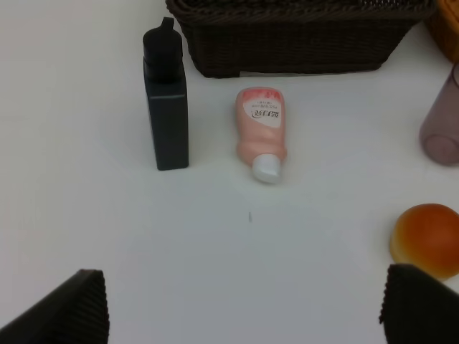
Robot, is the dark brown basket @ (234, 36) under 52cm from your finger tips? Yes or no?
Yes
